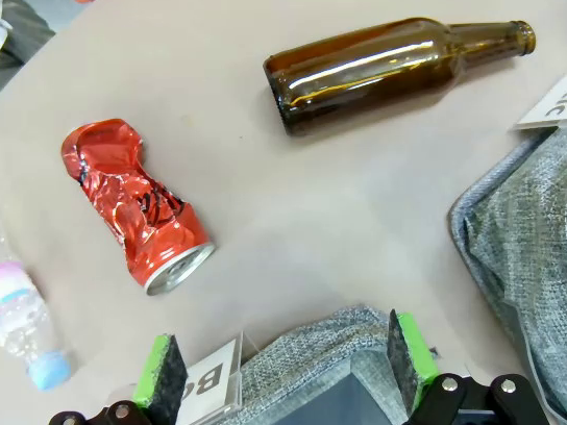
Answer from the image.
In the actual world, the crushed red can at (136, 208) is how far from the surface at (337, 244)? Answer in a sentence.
As the crow flies, the crushed red can at (136, 208) to the surface at (337, 244) is 5.0 in.
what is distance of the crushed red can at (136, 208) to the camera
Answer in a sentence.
Looking through the camera, the crushed red can at (136, 208) is about 8.5 in away.
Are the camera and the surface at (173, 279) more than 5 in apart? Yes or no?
yes
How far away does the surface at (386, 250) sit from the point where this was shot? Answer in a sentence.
The distance from the camera to the surface at (386, 250) is 9.3 in.
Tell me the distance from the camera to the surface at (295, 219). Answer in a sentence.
Along the camera's viewing axis, the surface at (295, 219) is 9.6 in out.
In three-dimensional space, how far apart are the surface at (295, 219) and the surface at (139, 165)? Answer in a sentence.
The estimated distance from the surface at (139, 165) to the surface at (295, 219) is 4.4 in.
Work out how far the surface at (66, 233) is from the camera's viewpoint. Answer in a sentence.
Seen from the camera, the surface at (66, 233) lies at a depth of 10.3 in.
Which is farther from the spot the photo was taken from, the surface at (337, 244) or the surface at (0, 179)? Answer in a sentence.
Between the surface at (0, 179) and the surface at (337, 244), the one that lies farther from the camera is the surface at (0, 179).
